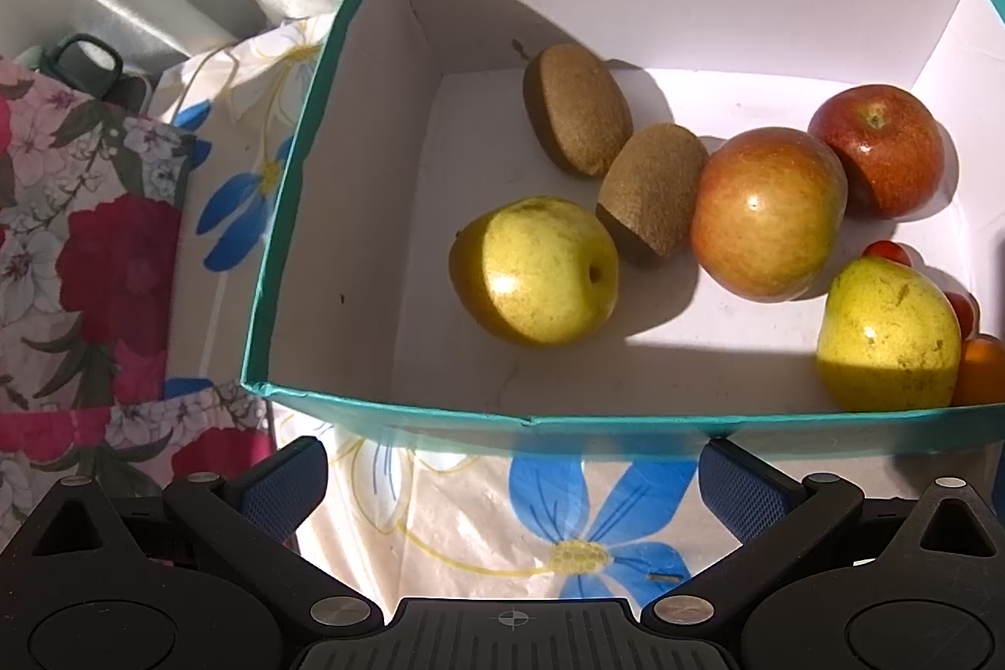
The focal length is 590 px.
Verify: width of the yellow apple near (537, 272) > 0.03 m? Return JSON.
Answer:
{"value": true}
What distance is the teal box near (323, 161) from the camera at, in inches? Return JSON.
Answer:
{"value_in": 7}
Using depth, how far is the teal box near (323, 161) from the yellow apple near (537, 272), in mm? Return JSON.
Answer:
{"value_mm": 84}
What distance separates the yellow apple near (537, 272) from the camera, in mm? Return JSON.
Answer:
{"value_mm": 201}
